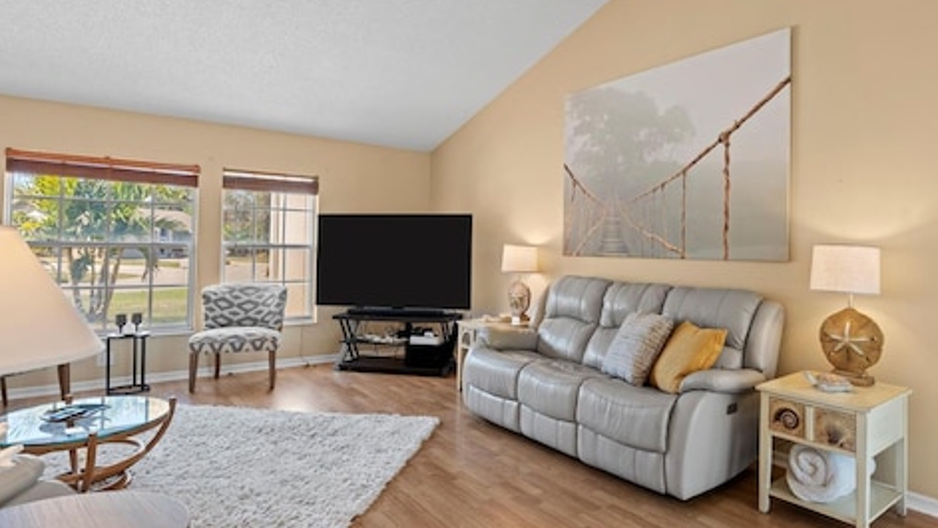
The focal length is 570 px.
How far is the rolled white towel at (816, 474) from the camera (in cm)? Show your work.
Opposite edges: (785, 474), (855, 474)
Physical size ≈ 33.3 cm
Size in the image = 855 - 785 = 70 px
Distance = focal length × physical size / size in the image = 570 × 33.3 / 70 = 271.2 cm
